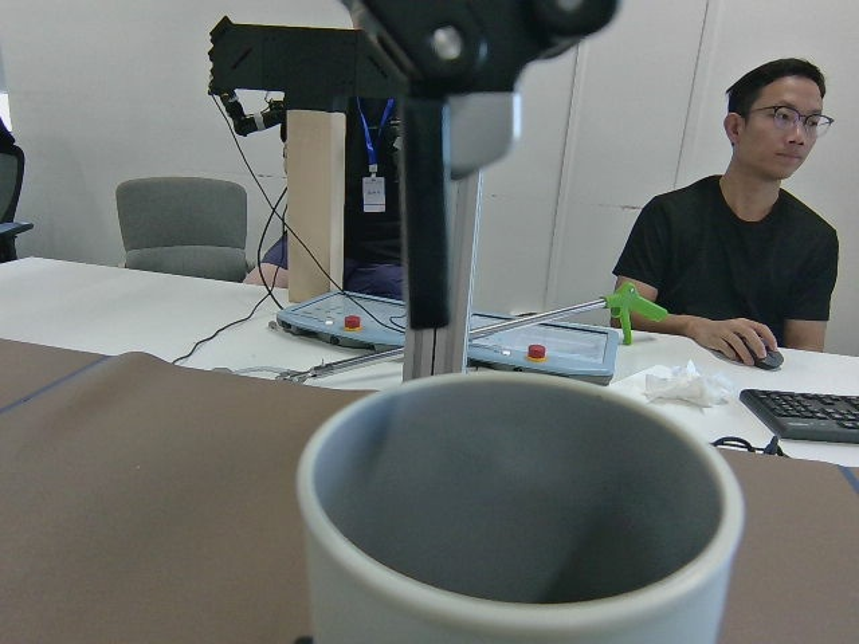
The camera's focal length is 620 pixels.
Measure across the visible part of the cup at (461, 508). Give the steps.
Physical size ≈ 8.0 cm
Endpoints: (301, 508), (742, 508)
Apparent size = 742 − 301 = 441 px
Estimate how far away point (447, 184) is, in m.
0.157
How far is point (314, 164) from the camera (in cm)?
124.1
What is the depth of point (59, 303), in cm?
122.9
